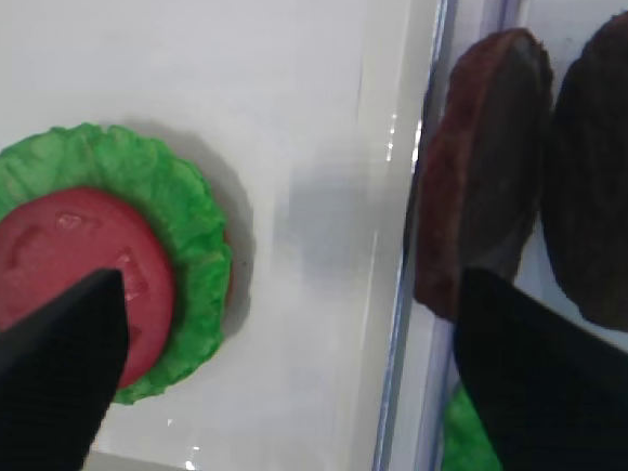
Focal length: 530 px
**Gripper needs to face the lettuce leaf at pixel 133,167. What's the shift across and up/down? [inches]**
left: 2.4in; up: 0.1in

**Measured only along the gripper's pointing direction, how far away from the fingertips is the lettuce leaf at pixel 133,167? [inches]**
3.7in

